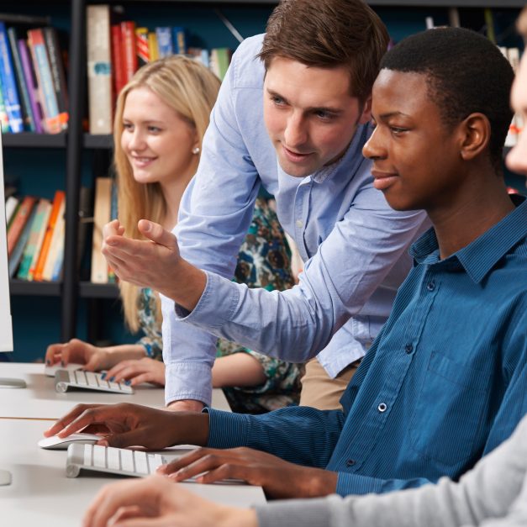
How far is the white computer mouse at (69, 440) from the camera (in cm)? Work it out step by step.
Endpoints: (38, 445), (100, 437)
Real size: about 8.9 cm
Size in the image = sqrt((100 - 38)^2 + (445 - 437)^2) = 63 px
Focal length: about 1630 px
Depth = focal length * real size / size in the image = 1630 * 8.9 / 63 = 230.3 cm
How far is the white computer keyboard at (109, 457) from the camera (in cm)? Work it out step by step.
Endpoints: (66, 459), (166, 460)
Real size: about 12.7 cm
Size in the image = sqrt((166 - 66)^2 + (460 - 459)^2) = 100 px
Depth = focal length * real size / size in the image = 1630 * 12.7 / 100 = 207.0 cm
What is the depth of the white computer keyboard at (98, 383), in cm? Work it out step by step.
Endpoints: (55, 385), (132, 387)
Real size: about 13.6 cm
Size in the image = sqrt((132 - 55)^2 + (387 - 385)^2) = 77 px
Depth = focal length * real size / size in the image = 1630 * 13.6 / 77 = 287.9 cm
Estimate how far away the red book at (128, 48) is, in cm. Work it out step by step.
Endpoints: (127, 21), (130, 79)
Real size: about 13.1 cm
Size in the image = sqrt((130 - 127)^2 + (79 - 21)^2) = 58 px
Depth = focal length * real size / size in the image = 1630 * 13.1 / 58 = 368.2 cm
